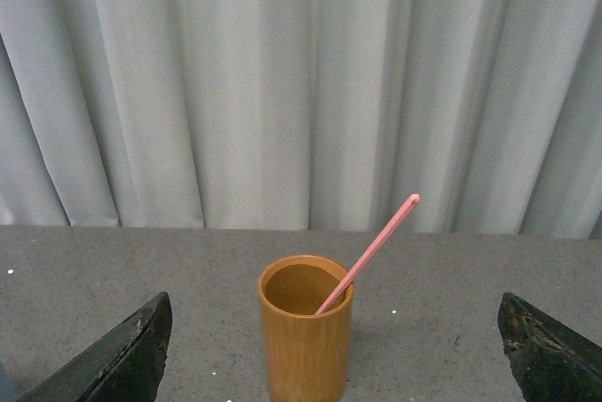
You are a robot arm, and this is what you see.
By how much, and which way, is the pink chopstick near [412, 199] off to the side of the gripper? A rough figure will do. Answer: About 8cm to the right, I think.
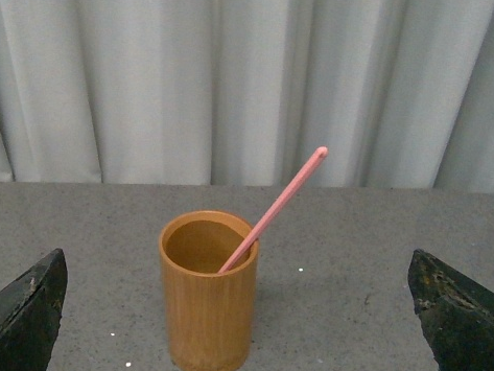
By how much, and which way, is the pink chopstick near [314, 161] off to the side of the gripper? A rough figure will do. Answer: About 8cm to the right, I think.
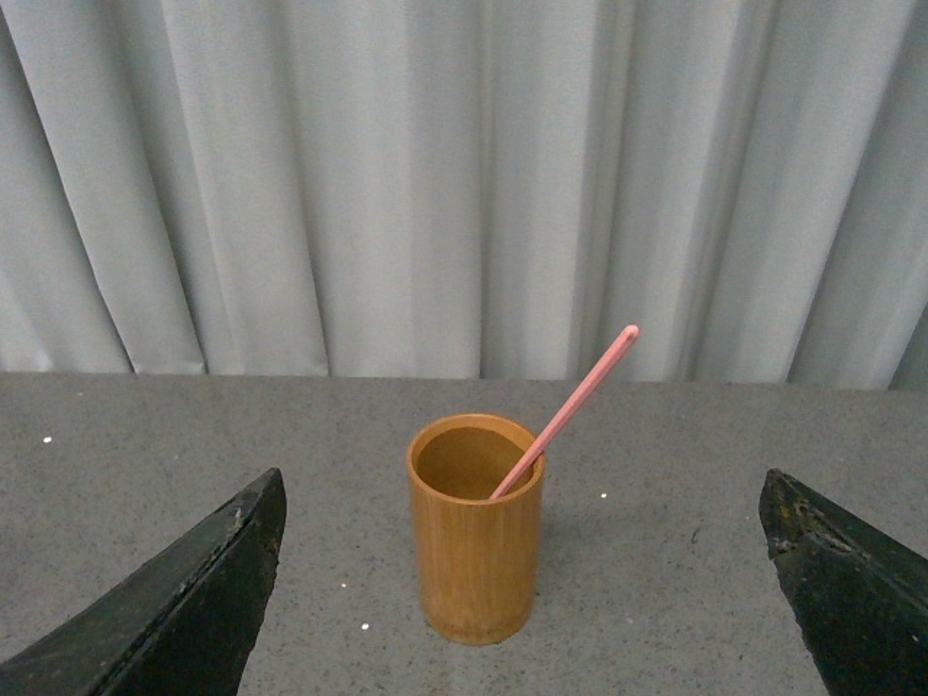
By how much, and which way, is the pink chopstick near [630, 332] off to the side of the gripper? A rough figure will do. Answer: About 8cm to the right, I think.
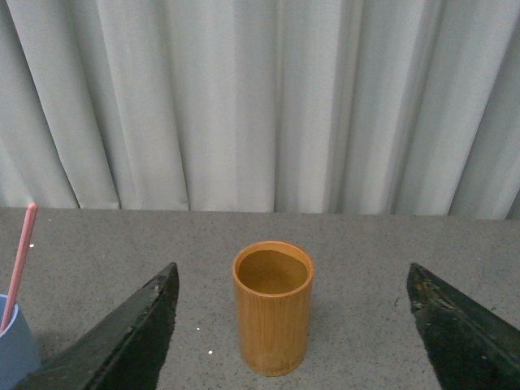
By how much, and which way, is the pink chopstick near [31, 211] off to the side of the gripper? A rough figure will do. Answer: About 23cm to the left, I think.
